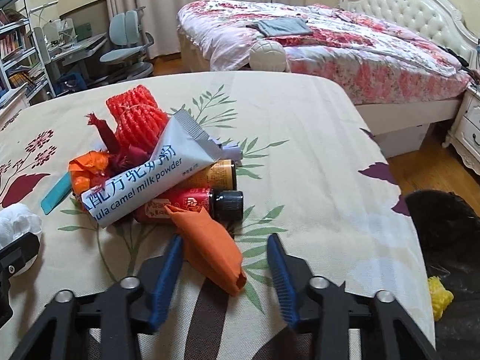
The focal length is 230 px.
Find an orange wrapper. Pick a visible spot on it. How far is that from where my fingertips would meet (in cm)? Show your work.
Where the fingertips would meet: at (227, 246), depth ≈ 12.9 cm
Orange wrapper: at (209, 248), depth ≈ 10.8 cm
Ahead = object depth - fingertip depth = 10.8 - 12.9 = -2.1 cm
Right of the fingertips ≈ -0.9 cm
Down from the fingertips ≈ -0.4 cm
Distance = √(ahead² + right² + down²) = √((-2.1)² + (-0.9)² + (-0.4)²) = 2.3 cm
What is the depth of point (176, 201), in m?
0.136
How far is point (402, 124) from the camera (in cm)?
84.6
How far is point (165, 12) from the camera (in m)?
2.035
